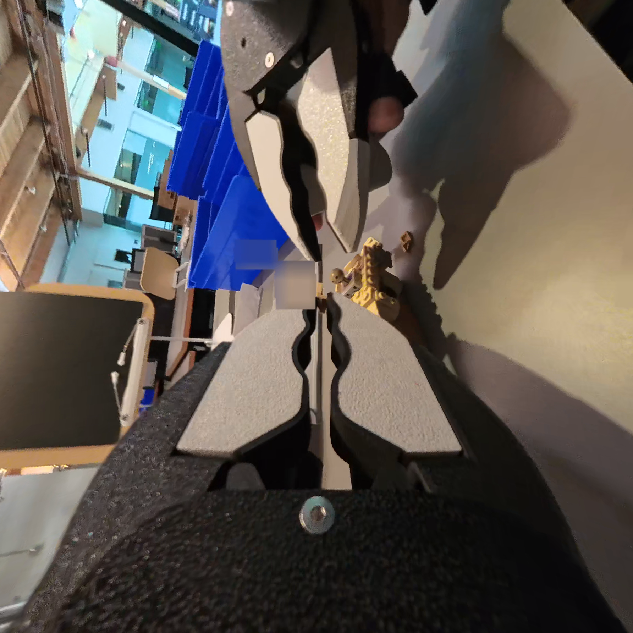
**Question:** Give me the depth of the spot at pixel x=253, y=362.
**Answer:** 3.4 inches

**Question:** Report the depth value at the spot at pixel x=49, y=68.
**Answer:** 178.9 inches

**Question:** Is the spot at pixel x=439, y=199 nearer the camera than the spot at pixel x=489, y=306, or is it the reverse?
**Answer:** the spot at pixel x=489, y=306

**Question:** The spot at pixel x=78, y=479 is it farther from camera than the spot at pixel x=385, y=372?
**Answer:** yep

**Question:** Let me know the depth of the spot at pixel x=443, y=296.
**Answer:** 7.2 inches

